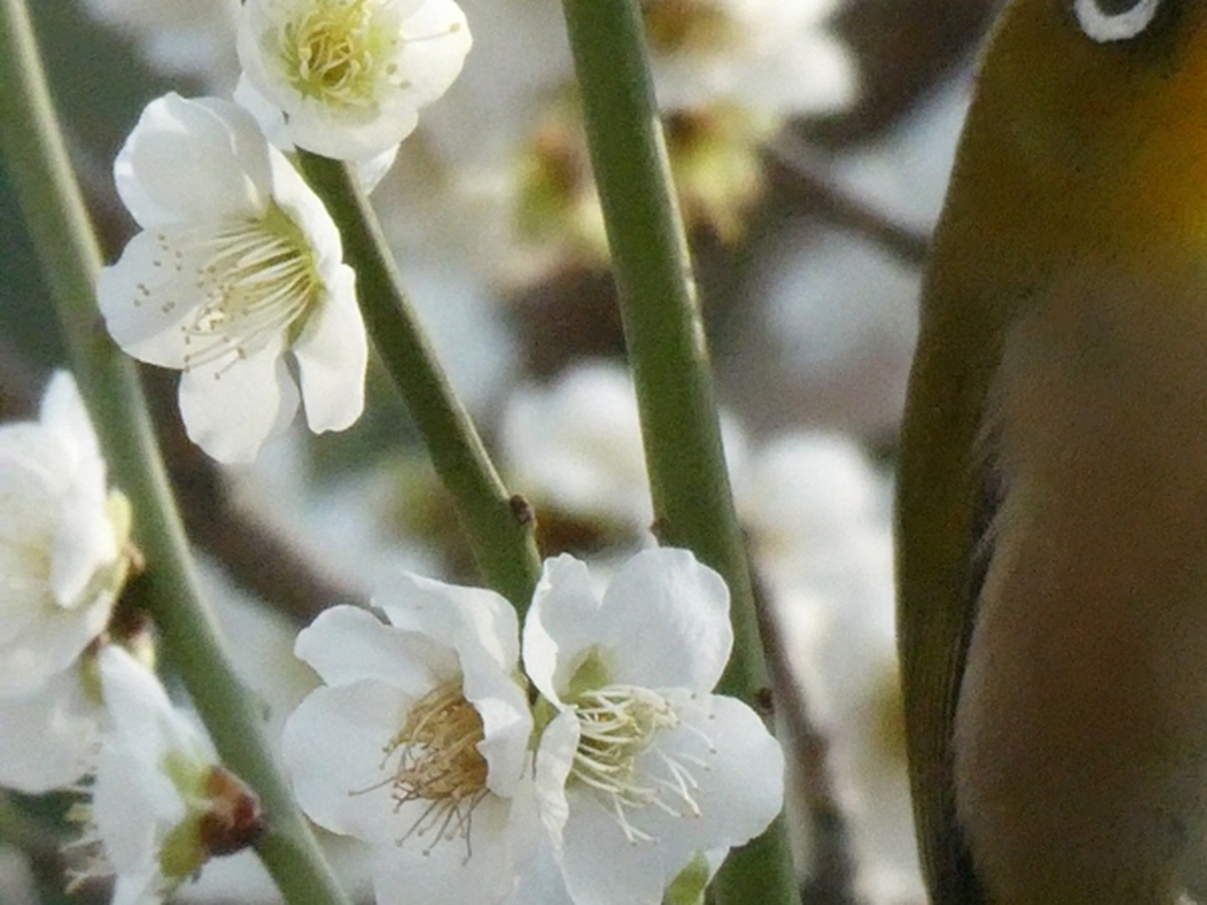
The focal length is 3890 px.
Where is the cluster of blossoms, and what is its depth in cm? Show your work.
Pixel: (532, 750)
Edges: (289, 768), (768, 734)
Apparent size = sqrt((768 - 289)^2 + (768 - 734)^2) = 480 px
True size ≈ 3.6 cm
Distance = focal length * true size / apparent size = 3890 * 3.6 / 480 = 29.2 cm
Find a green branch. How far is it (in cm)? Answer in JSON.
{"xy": [458, 470], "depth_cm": 30.2}
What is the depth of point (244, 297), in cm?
30.6
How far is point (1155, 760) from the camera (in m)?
0.443
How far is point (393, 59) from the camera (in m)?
0.302
